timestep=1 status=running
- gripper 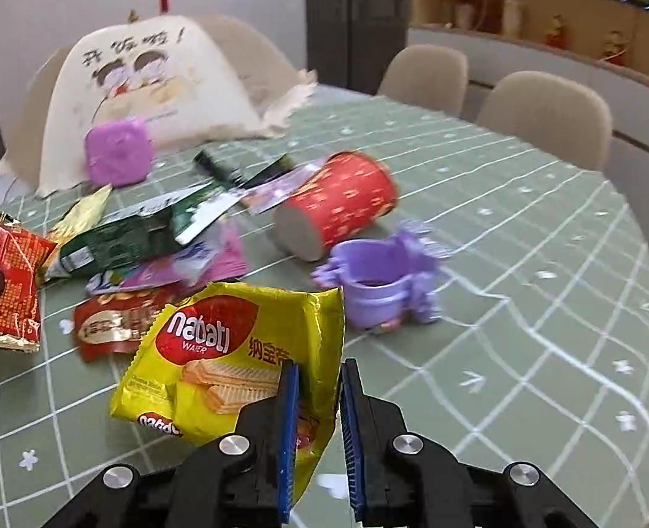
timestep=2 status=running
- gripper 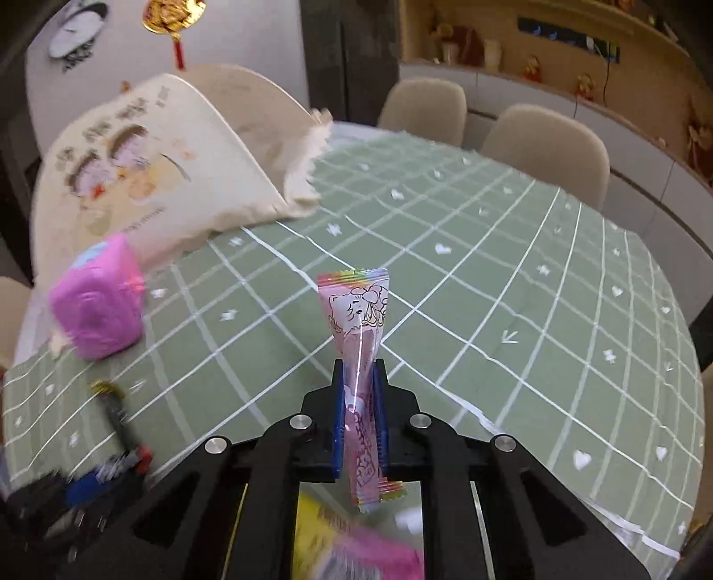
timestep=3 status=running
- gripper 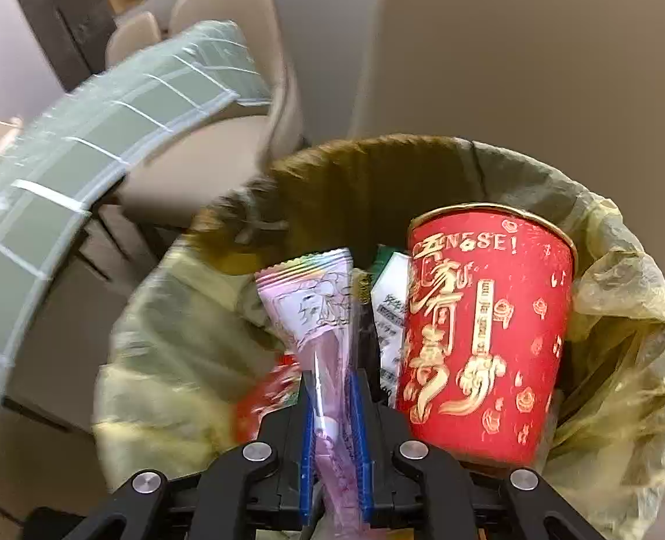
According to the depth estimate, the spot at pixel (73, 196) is 164mm from the camera.
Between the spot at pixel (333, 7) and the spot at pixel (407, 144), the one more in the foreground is the spot at pixel (407, 144).
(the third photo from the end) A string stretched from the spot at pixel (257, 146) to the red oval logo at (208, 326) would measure 427mm.
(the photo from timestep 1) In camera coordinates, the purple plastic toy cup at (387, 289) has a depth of 214mm.
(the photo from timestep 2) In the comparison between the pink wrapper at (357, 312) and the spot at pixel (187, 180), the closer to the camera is the pink wrapper at (357, 312).
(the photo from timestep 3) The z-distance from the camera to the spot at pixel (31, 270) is 136mm.
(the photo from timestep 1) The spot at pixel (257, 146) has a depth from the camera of 529mm.
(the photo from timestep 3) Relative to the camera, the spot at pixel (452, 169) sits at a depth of 164mm.
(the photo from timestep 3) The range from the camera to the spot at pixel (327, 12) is 913mm.
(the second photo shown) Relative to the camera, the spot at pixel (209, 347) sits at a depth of 183mm.
